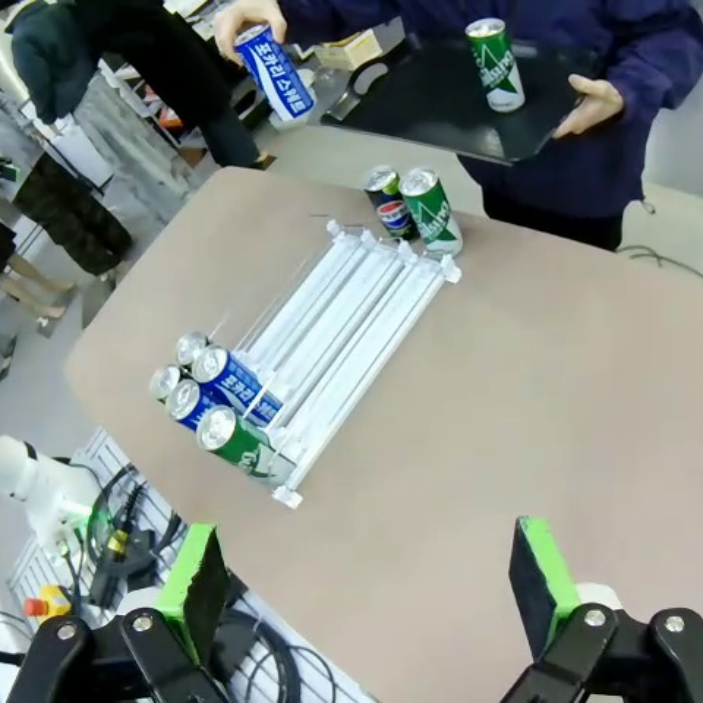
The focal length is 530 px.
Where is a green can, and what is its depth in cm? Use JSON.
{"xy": [423, 191], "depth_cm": 63.6}
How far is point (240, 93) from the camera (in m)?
3.052
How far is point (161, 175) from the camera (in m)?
2.214
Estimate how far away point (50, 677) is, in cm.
7.7
